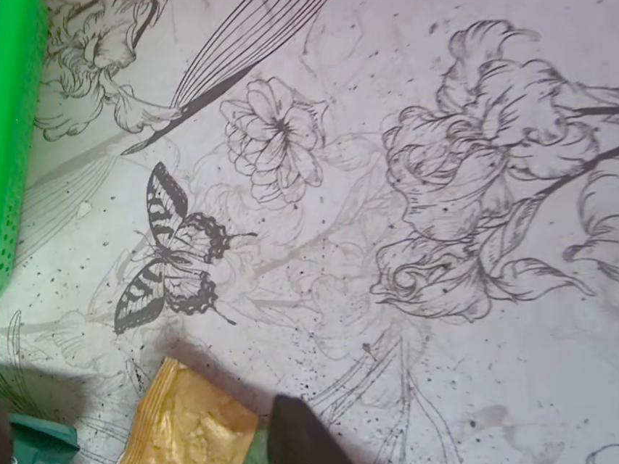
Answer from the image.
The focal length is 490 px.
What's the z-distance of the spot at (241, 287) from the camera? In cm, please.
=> 27.1 centimetres
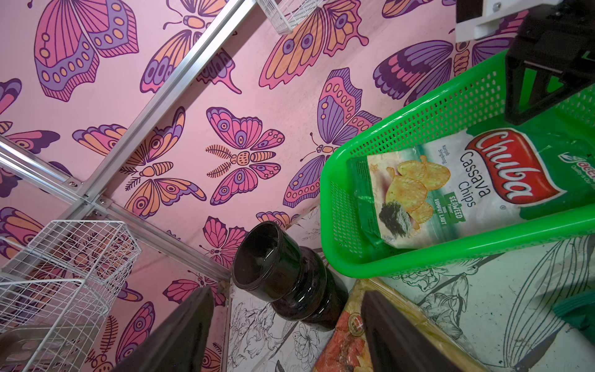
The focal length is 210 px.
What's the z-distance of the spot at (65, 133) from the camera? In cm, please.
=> 41.9 centimetres
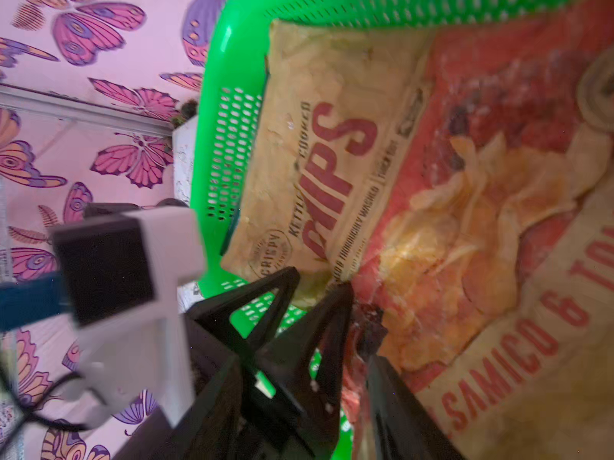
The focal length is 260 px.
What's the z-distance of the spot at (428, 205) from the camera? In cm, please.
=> 12.9 centimetres
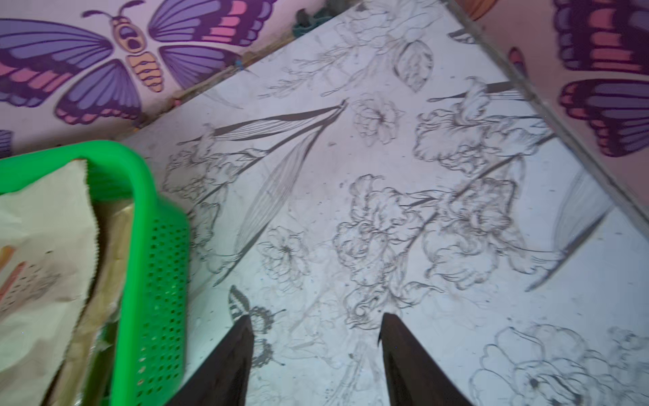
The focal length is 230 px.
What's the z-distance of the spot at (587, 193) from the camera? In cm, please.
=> 20.5 centimetres
